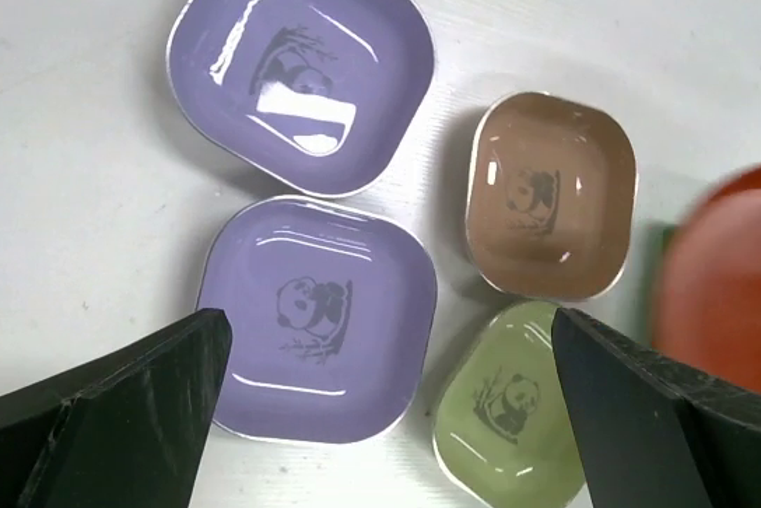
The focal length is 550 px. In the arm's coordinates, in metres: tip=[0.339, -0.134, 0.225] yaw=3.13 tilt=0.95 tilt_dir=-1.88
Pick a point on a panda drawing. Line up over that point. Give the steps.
Panda drawing: at (314, 308)
Spot straight below the gripper: (271, 287)
Gap right in the picture ≈ 0.027 m
Gap up in the picture ≈ -0.015 m
Picture right, in the arm's axes = (cos(yaw), sin(yaw)) = (cos(3.13), sin(3.13)) = (-1.000, 0.012)
Picture up, in the arm's axes = (-sin(yaw), cos(yaw)) = (-0.012, -1.000)
Move = gap right × picture right + gap up × picture up = 0.027 × (-1.000, 0.012) + (-0.015) × (-0.012, -1.000) = (-0.027, 0.015) m
Target = tip + move = (0.339, -0.134) + (-0.027, 0.015) = (0.312, -0.119) m
Distance to move = √((-0.027)² + 0.015²) = 0.031 m
Lined up already (within 0.02 m)? 0.031 ≥ 0.02, so no
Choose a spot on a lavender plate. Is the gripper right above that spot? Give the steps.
Lavender plate: at (301, 55)
Spot straight below the gripper: (271, 287)
Gap right in the picture ≈ 0.018 m
Gap up in the picture ≈ 0.147 m
Picture right, in the arm's axes = (cos(yaw), sin(yaw)) = (cos(3.13), sin(3.13)) = (-1.000, 0.012)
Picture up, in the arm's axes = (-sin(yaw), cos(yaw)) = (-0.012, -1.000)
Move = gap right × picture right + gap up × picture up = 0.018 × (-1.000, 0.012) + 0.147 × (-0.012, -1.000) = (-0.020, -0.147) m
Target = tip + move = (0.339, -0.134) + (-0.020, -0.147) = (0.319, -0.281) m
Distance to move = √((-0.020)² + (-0.147)²) = 0.148 m
Lined up (within 0.02 m)? 0.148 ≥ 0.02, so no
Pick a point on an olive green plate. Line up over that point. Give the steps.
Olive green plate: at (504, 437)
Spot straight below the gripper: (271, 287)
Gap right in the picture ≈ 0.174 m
Gap up in the picture ≈ -0.119 m
Picture right, in the arm's axes = (cos(yaw), sin(yaw)) = (cos(3.13), sin(3.13)) = (-1.000, 0.012)
Picture up, in the arm's axes = (-sin(yaw), cos(yaw)) = (-0.012, -1.000)
Move = gap right × picture right + gap up × picture up = 0.174 × (-1.000, 0.012) + (-0.119) × (-0.012, -1.000) = (-0.173, 0.121) m
Target = tip + move = (0.339, -0.134) + (-0.173, 0.121) = (0.166, -0.013) m
Distance to move = √((-0.173)² + 0.121²) = 0.211 m
Lined up already (within 0.02 m)? 0.211 ≥ 0.02, so no
